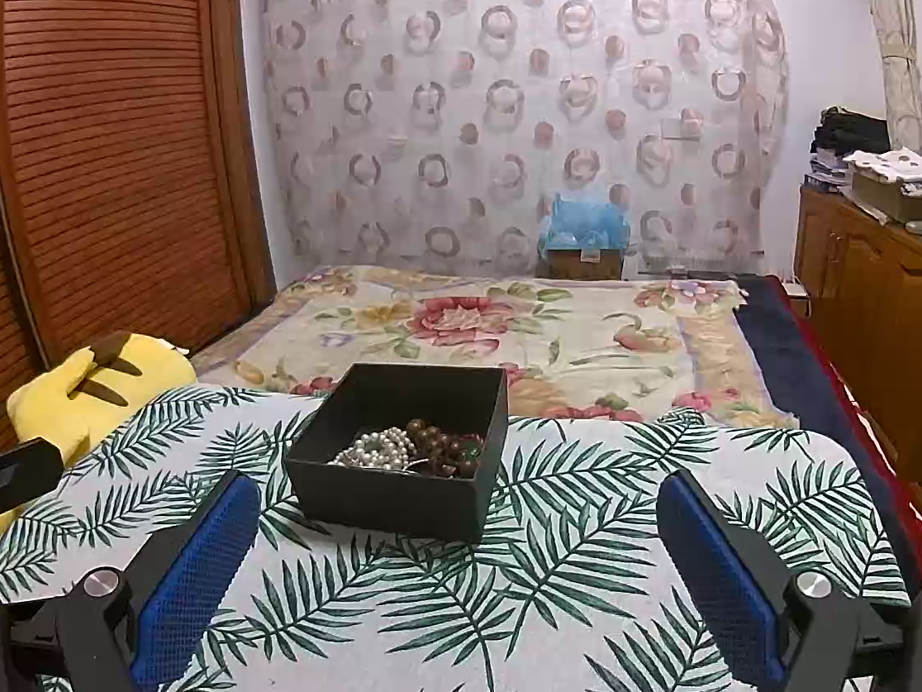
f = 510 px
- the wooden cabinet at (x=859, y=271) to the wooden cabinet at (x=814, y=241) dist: 41 cm.
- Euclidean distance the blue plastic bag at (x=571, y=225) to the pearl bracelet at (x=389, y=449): 185 cm.
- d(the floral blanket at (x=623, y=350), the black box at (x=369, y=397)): 81 cm.
